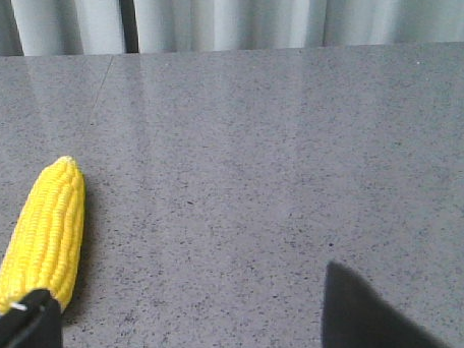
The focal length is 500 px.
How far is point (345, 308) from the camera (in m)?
0.102
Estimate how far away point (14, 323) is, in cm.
9.4
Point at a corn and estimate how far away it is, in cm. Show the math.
Position in the image: (42, 255)
Endpoints: (14, 229), (79, 246)
Size in pixels = sqrt((79 - 14)^2 + (246 - 229)^2) = 67 px
True size ≈ 4.8 cm
Depth = focal length * true size / size in pixels = 500 * 4.8 / 67 = 35.8 cm
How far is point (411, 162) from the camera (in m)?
0.485
